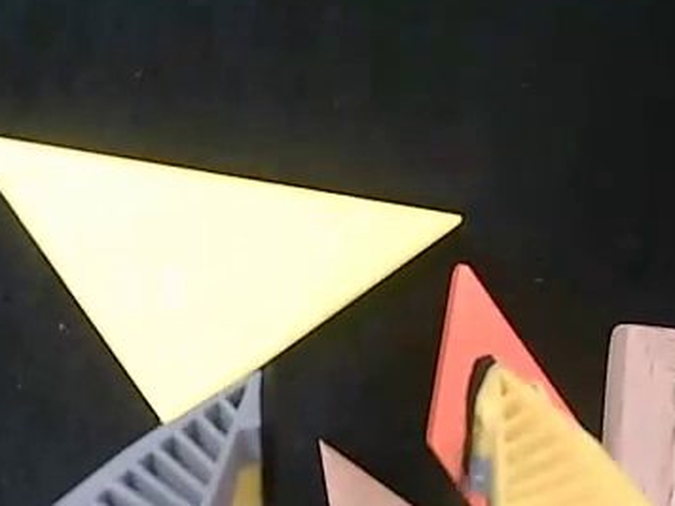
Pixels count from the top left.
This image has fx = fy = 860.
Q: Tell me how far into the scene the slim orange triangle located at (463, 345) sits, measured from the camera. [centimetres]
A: Looks like 16.9 centimetres.
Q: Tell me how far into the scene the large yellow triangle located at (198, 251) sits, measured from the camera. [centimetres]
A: Looks like 17.0 centimetres.
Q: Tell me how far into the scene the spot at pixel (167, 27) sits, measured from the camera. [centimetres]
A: Looks like 17.4 centimetres.
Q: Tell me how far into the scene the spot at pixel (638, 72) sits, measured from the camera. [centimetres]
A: Looks like 17.7 centimetres.
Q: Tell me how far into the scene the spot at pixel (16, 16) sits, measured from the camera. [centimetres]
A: Looks like 17.3 centimetres.
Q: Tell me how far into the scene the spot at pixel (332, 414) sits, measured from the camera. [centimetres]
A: Looks like 16.7 centimetres.
